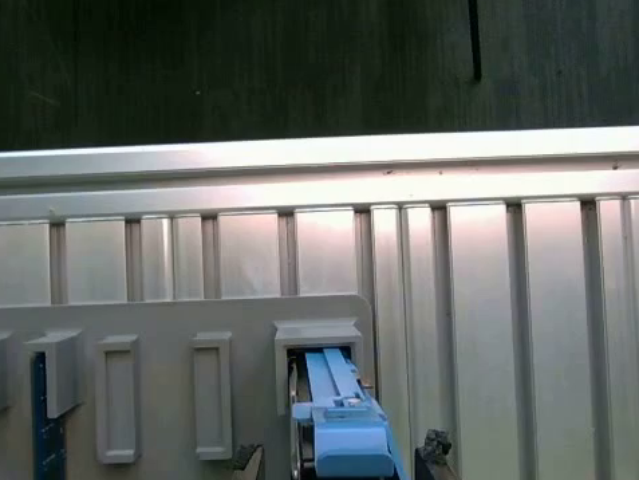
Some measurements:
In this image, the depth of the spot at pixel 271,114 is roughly 1.100 metres.
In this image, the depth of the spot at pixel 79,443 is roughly 0.259 metres.
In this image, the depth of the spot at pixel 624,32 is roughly 1.156 metres.
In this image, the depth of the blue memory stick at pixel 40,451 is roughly 0.235 metres.
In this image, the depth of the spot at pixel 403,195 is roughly 0.279 metres.
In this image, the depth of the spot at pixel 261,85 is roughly 1.102 metres.
